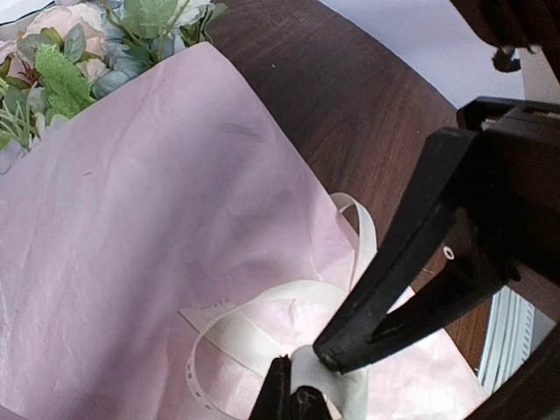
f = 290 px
Are the camera and the flowers near (79, 44) separated by more than 7 centimeters? Yes.
Are the camera and the ribbon near (254, 332) separated by more than 30 centimeters? No.
Are the camera and the point at (416, 367) separated by more than 30 centimeters? No.
Are the camera and the point at (412, 360) separated by more than 10 centimeters? Yes.
Are the camera and the point at (122, 183) separated by more than 6.3 centimeters? Yes.
